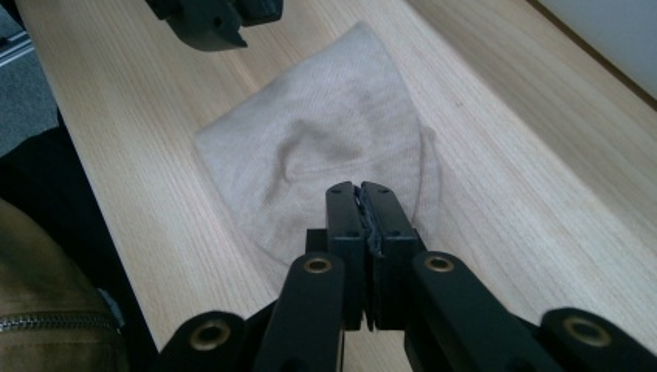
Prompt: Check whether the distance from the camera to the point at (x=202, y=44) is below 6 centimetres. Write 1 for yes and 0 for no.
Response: 0

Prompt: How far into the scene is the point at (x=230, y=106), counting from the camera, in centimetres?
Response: It's 16.1 centimetres away.

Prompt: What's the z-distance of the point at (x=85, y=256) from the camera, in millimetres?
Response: 231 millimetres, roughly.

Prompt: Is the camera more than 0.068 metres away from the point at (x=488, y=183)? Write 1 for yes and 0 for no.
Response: 1

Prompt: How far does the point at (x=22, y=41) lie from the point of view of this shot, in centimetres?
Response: Estimated at 101.3 centimetres.

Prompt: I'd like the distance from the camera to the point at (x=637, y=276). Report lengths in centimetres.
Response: Somewhere near 12.1 centimetres.

